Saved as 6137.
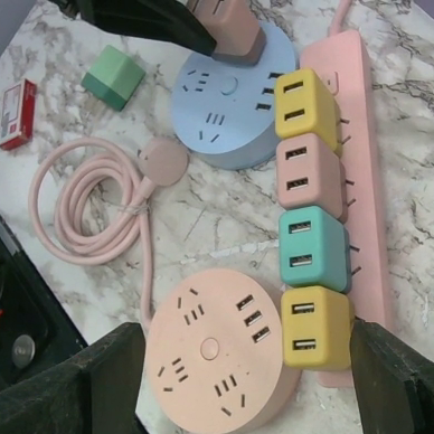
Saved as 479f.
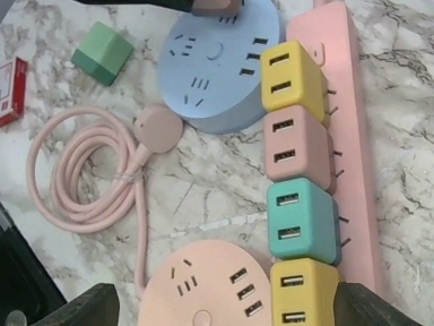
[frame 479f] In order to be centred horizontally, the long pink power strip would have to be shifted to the left.
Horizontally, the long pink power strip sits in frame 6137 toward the right.
